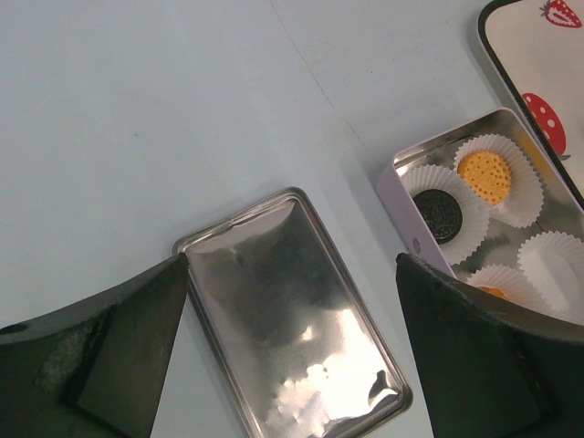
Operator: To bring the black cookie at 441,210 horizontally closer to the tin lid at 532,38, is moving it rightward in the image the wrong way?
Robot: no
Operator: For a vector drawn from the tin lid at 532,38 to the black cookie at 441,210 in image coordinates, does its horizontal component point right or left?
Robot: left
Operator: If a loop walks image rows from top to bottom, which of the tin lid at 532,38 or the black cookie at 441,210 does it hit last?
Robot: the black cookie
